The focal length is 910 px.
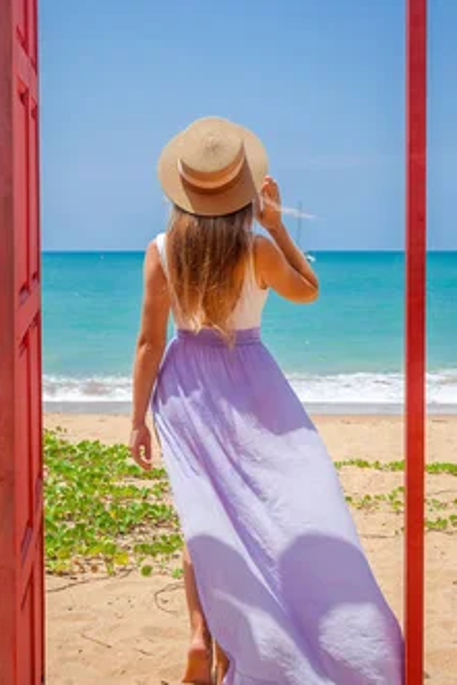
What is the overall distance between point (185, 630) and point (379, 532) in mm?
2137

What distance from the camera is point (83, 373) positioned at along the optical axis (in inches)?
688

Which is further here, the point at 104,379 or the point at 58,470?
the point at 104,379

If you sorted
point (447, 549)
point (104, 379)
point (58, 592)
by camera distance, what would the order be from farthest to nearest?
1. point (104, 379)
2. point (447, 549)
3. point (58, 592)

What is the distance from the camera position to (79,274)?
201 ft

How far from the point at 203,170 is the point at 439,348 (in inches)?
828

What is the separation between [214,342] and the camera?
3417mm

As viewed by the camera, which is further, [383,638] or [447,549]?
[447,549]

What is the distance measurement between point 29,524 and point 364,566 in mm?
1148

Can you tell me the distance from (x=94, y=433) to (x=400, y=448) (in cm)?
316

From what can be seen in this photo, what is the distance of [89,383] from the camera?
626 inches

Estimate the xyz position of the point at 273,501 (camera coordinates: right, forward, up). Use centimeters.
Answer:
(16, 324, -56)

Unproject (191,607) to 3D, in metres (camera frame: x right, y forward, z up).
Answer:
(-0.15, 3.68, -1.05)

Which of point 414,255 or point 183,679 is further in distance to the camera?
point 183,679

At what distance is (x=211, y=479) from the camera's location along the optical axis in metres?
3.33

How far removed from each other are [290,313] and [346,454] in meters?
23.0

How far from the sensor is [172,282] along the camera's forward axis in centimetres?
336

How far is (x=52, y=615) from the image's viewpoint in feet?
14.5

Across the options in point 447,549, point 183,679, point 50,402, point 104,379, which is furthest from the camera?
point 104,379

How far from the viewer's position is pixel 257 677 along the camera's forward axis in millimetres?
3081

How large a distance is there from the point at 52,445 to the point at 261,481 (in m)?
5.08

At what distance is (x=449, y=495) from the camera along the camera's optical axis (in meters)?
6.94

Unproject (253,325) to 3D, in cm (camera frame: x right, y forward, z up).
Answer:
(9, 347, 6)
